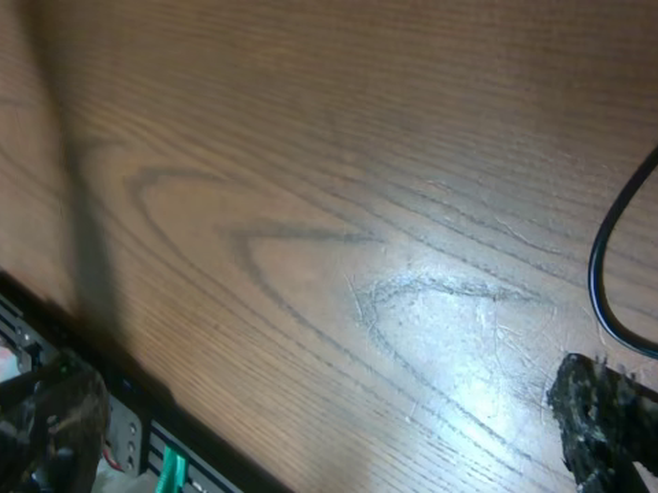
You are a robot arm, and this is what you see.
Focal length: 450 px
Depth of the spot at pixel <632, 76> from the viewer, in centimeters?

About 17.1 cm

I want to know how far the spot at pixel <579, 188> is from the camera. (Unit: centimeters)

About 18.7 cm

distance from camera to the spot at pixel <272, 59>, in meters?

About 0.253 m

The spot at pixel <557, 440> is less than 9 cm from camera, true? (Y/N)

N

